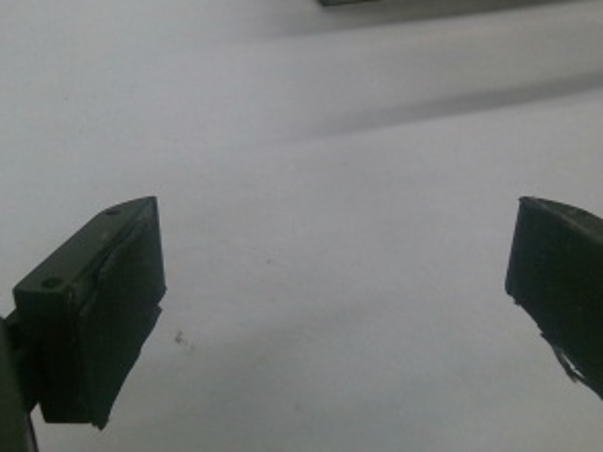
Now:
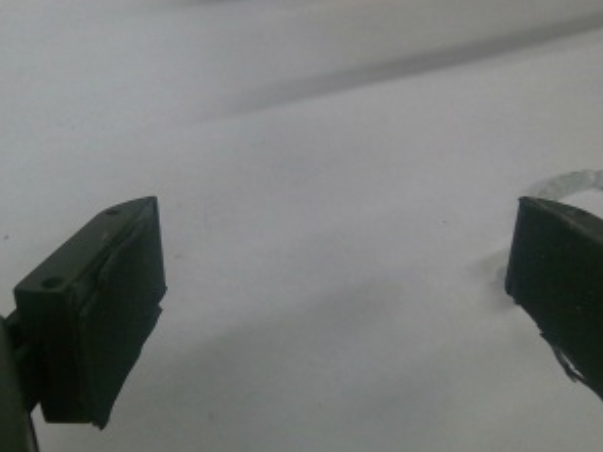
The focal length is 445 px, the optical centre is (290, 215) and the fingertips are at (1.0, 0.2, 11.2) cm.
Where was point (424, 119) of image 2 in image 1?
[495, 151]
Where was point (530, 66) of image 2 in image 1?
[601, 106]
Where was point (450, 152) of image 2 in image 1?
[520, 183]
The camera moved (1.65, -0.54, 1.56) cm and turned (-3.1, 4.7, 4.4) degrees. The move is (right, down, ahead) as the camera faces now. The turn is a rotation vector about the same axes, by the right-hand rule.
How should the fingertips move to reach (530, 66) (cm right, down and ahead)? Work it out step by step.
Same point in image 1: (601, 106)
Lens distortion: small, but the parallax is too slight for a reliable depth
Depth by eye ~ 20.1 cm
Right of the camera = (x - centre x) * depth / focal length = (530 - 290) * 20.1 / 445 = 10.8 cm
Down from the camera = (y - centre y) * depth / focal length = (66 - 215) * 20.1 / 445 = -6.7 cm
Offset = (right, down, depth) - fingertips = (10.8, -6.7, 20.1) - (1.0, 0.2, 11.2) = (9.8, -6.9, 8.9) cm
Between the fingers? no
